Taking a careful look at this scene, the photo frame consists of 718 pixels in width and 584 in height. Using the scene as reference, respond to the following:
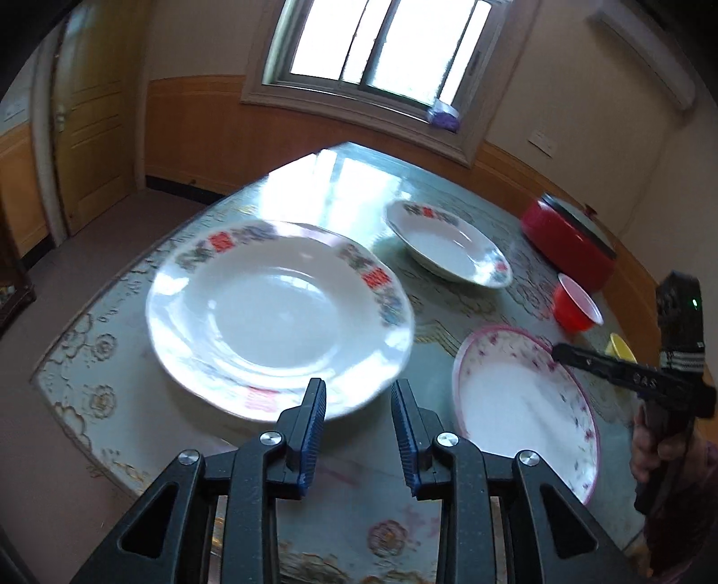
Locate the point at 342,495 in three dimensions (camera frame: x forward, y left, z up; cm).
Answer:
(14.5, 1.0, -11.4)

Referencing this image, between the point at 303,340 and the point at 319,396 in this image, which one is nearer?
the point at 319,396

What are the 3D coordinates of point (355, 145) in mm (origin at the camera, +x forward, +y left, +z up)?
(765, 7, 534)

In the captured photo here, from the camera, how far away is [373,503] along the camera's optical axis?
0.146m

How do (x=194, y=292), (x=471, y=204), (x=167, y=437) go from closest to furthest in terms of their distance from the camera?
(x=167, y=437) < (x=194, y=292) < (x=471, y=204)

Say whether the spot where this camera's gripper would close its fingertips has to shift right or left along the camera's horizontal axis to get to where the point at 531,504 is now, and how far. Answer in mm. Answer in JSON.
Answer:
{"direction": "right", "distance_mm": 46}

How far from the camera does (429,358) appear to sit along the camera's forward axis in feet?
0.806

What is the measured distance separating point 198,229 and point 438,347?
0.298 m

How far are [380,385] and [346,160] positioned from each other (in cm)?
61.9

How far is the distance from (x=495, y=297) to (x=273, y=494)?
1.232 ft

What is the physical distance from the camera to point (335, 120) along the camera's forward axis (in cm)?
124.0

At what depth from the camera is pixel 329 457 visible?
16.1cm

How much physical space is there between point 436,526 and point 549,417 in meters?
0.171

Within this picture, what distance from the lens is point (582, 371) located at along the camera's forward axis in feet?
1.020

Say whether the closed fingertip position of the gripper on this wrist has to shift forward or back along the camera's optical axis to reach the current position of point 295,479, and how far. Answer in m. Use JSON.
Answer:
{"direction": "back", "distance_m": 0.061}

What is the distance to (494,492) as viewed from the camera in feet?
0.217

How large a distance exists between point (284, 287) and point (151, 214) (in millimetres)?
2046

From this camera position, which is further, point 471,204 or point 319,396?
point 471,204

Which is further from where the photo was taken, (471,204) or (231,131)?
(231,131)

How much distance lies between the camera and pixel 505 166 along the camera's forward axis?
3.824ft

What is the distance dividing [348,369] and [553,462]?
216mm

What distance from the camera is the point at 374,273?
0.812 feet

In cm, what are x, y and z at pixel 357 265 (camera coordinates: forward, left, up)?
(25.3, 0.0, 4.4)

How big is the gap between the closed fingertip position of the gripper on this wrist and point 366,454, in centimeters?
7.2

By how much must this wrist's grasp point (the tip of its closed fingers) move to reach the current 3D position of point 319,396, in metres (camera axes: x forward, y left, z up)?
(-0.025, 0.015, 0.002)

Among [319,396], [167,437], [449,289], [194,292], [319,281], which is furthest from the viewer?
[449,289]

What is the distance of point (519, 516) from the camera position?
52 millimetres
